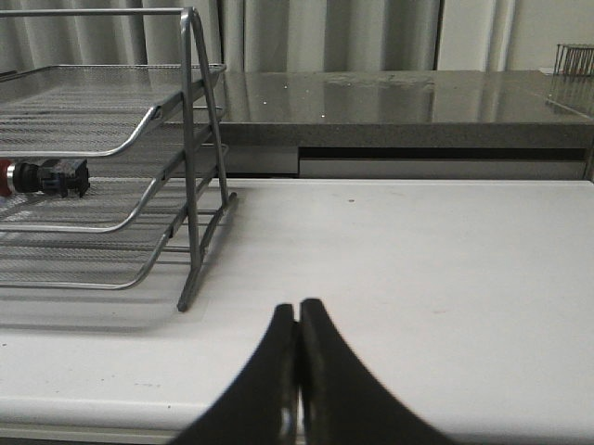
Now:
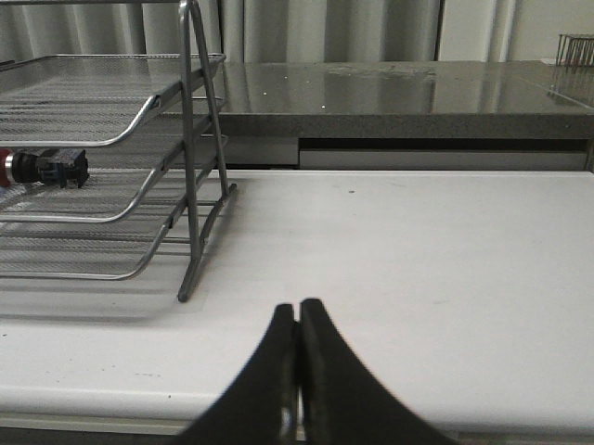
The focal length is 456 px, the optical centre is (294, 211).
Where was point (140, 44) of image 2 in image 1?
[141, 55]
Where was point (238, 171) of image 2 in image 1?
[238, 180]
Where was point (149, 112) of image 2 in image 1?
[150, 122]
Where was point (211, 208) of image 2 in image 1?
[211, 217]
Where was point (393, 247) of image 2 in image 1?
[393, 256]
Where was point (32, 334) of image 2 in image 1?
[32, 344]
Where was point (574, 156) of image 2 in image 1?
[573, 164]
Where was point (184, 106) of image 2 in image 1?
[184, 116]
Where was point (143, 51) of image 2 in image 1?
[144, 61]
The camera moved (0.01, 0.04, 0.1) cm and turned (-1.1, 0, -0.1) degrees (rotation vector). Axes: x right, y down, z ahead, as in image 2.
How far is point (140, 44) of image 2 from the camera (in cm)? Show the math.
Match in image 1: (141, 55)
Lens distortion: small
Corrected for the turn = (141, 55) rotated by (1.1, 0, 0.1) degrees = (140, 45)
Shift in y = 45 − 44 = 1 px, too small to triangulate
Depth by eye ≈ 128.2 cm
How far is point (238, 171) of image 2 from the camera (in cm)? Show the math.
Match in image 1: (238, 180)
Lens distortion: small
Corrected for the turn = (238, 180) rotated by (1.1, 0, 0.1) degrees = (238, 171)
Shift in x = 238 − 238 = 0 px, too small to triangulate
Depth by eye ≈ 74.1 cm
